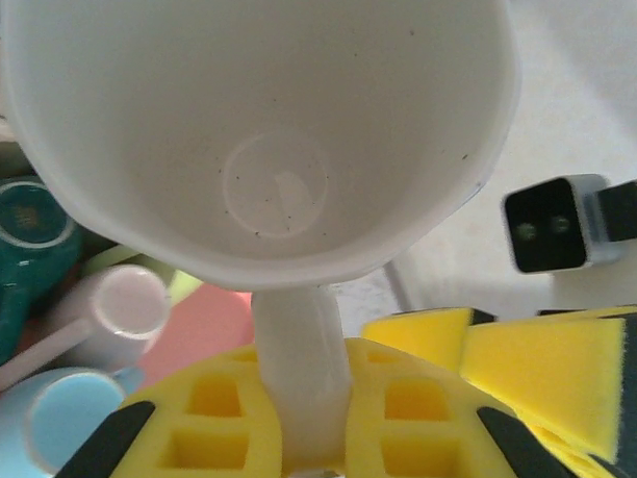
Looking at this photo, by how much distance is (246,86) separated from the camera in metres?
0.112

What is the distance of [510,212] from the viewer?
0.209 m

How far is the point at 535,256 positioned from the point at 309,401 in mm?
173

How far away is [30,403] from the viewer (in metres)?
0.217

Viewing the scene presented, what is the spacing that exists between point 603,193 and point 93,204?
0.195 meters

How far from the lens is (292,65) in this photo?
0.110m

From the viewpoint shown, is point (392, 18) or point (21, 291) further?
point (21, 291)

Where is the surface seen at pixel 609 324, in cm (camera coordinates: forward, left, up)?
(10.3, -7.3, -2.2)

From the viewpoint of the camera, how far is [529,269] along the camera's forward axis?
203mm

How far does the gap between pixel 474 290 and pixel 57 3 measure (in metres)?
0.733

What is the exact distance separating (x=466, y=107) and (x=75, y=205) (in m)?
0.073

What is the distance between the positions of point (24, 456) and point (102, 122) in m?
0.214

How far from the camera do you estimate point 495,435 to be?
0.188 ft

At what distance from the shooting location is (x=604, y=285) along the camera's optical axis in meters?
0.182

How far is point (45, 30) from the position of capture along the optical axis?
0.238 feet

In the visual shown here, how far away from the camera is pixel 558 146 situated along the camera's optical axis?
0.629 meters

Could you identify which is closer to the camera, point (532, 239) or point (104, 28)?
point (104, 28)

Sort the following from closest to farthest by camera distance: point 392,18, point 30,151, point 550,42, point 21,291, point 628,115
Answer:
point 30,151 → point 392,18 → point 21,291 → point 628,115 → point 550,42

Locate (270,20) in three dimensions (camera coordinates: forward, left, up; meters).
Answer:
(0.099, 0.012, 0.054)

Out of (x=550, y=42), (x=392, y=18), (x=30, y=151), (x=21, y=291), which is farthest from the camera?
(x=550, y=42)

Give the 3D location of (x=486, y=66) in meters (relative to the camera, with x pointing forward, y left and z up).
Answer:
(0.077, -0.032, 0.033)

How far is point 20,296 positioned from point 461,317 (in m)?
0.264

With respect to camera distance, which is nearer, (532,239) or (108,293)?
(532,239)
